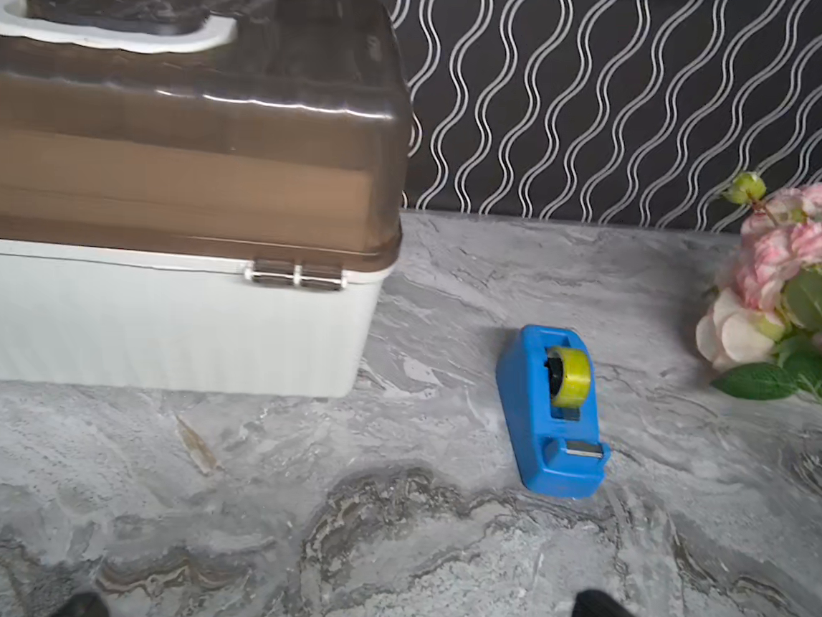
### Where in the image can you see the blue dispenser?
column 551, row 412

